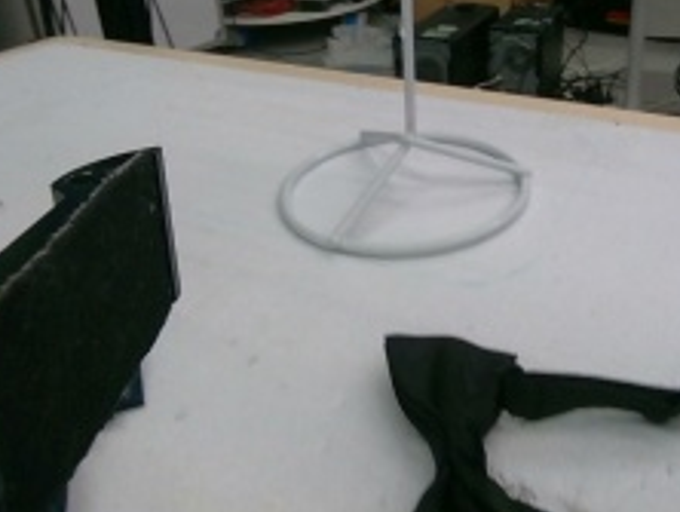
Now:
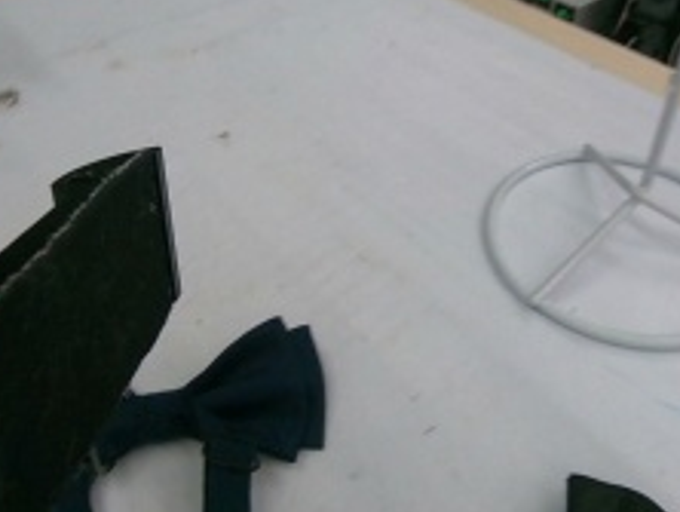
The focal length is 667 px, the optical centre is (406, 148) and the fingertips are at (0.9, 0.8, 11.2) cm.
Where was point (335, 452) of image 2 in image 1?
[157, 404]
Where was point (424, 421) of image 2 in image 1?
[245, 356]
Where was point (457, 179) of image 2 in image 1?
[249, 182]
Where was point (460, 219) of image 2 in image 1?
[257, 208]
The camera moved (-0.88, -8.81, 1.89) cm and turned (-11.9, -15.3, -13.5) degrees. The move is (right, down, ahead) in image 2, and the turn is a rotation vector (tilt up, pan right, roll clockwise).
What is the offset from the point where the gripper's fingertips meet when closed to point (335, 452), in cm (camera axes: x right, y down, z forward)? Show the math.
Match in image 1: (157, 404)
Lens distortion: small
Corrected for the turn = (157, 404) rotated by (11.9, 15.3, 13.5) degrees = (320, 207)
Shift in y = 207 - 452 = -245 px
Pixels from centre = 207 - 148 = 59 px
Depth = (focal length × move down - pixels from centre × move ahead) / shift = (667 × (-8.81) - 59 × 1.89) / (-245) = (-5876.27 - 111.51) / (-245) = -5987.78 / (-245) = 24.4 cm
Right of the camera = (x - centre x) × depth / focal length = (335 - 406) × 24.4 / 667 = -2.6 cm
Down from the camera = (y - centre y) × depth / focal length = (452 - 148) × 24.4 / 667 = 11.1 cm
Offset = (right, down, depth) - fingertips = (-2.6, 11.1, 24.4) - (0.9, 0.8, 11.2) = (-3.5, 10.3, 13.2) cm
Between the fingers? no
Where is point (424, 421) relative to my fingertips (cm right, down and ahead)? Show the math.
Match in image 1: (245, 356)
Lens distortion: small
Corrected for the turn = (245, 356) rotated by (11.9, 15.3, 13.5) degrees = (403, 188)
Shift in y = 188 - 421 = -233 px
Pixels from centre = 188 - 148 = 40 px
Depth = (focal length × move down - pixels from centre × move ahead) / shift = (667 × (-8.81) - 40 × 1.89) / (-233) = (-5876.27 - 75.6) / (-233) = -5951.87 / (-233) = 25.5 cm
Right of the camera = (x - centre x) × depth / focal length = (424 - 406) × 25.5 / 667 = 0.7 cm
Down from the camera = (y - centre y) × depth / focal length = (421 - 148) × 25.5 / 667 = 10.4 cm
Offset = (right, down, depth) - fingertips = (0.7, 10.4, 25.5) - (0.9, 0.8, 11.2) = (-0.2, 9.6, 14.3) cm
Between the fingers? no
